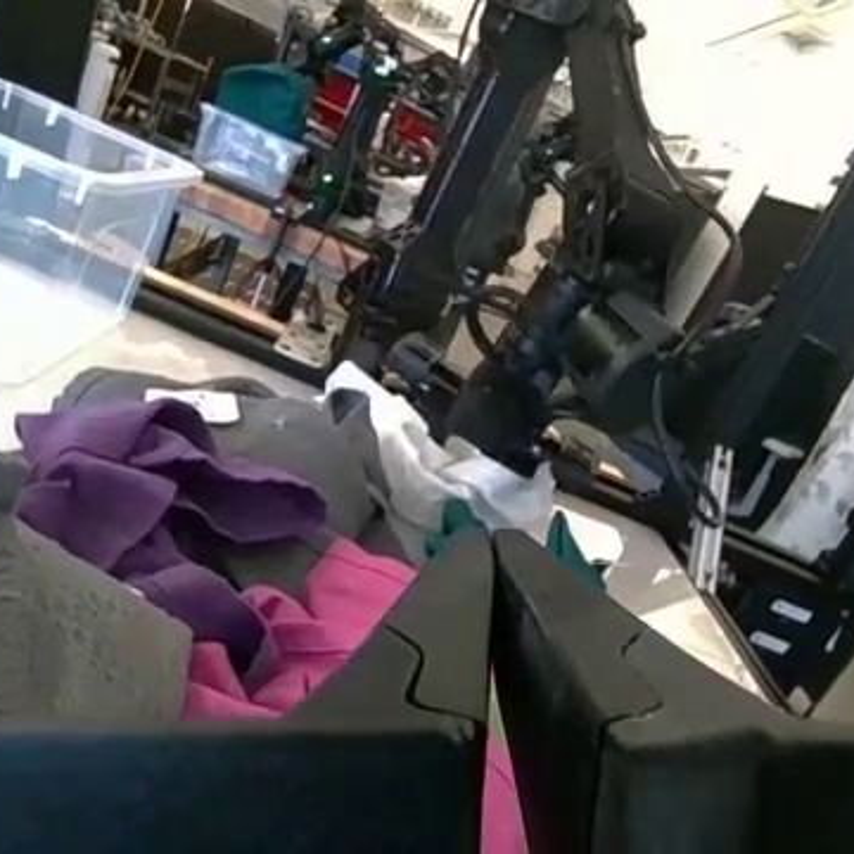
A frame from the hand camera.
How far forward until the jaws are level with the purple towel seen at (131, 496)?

~7.3 inches

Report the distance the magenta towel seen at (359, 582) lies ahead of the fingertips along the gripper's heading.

~8.4 inches

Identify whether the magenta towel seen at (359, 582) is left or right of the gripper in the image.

left

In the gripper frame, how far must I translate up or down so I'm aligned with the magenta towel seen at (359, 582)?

down 5.1 inches

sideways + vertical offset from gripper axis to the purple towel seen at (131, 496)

left 5.1 inches, down 2.9 inches

